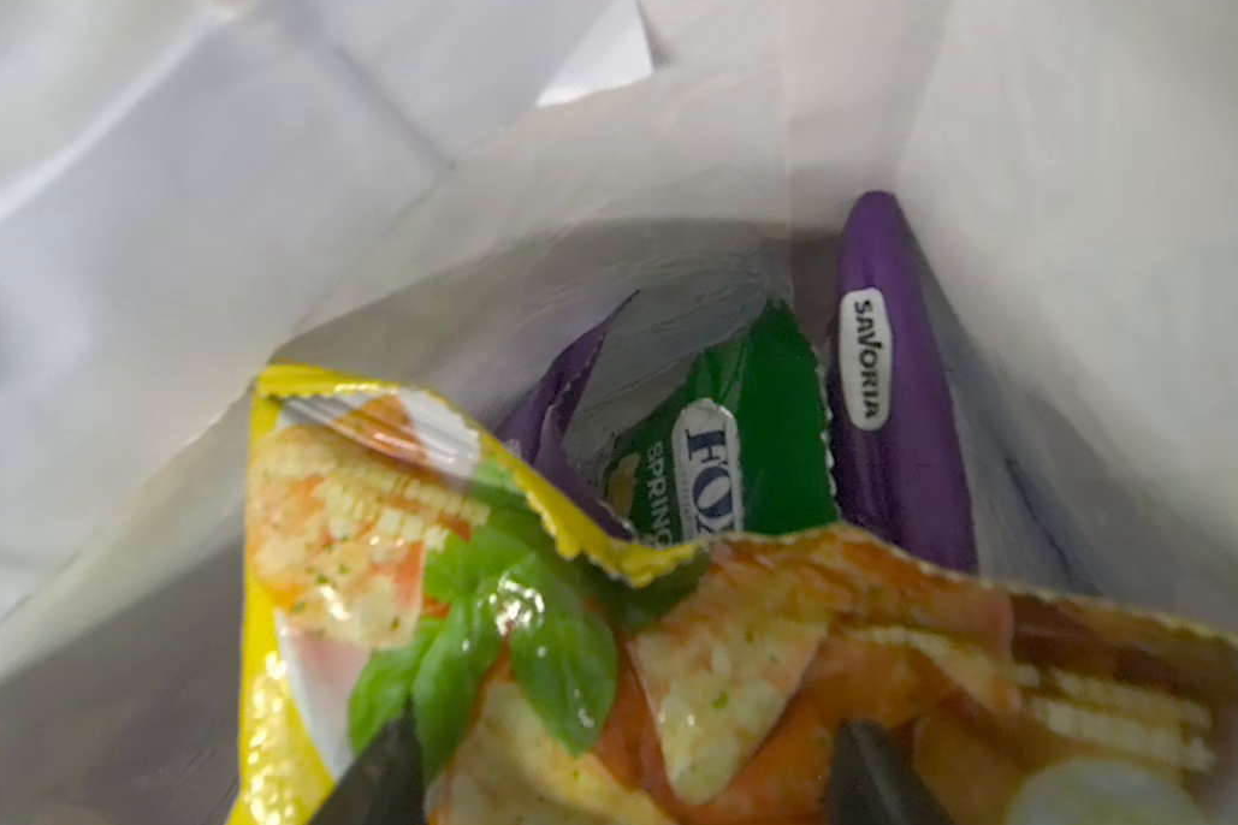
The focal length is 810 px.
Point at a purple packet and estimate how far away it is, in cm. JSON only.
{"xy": [901, 481], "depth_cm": 13.6}
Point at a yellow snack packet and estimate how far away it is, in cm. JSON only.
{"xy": [629, 687], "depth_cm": 10.0}
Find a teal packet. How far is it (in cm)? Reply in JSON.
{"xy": [726, 467], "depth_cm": 14.3}
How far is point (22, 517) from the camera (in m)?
0.093
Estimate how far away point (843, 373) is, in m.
0.144
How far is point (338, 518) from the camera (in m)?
0.101
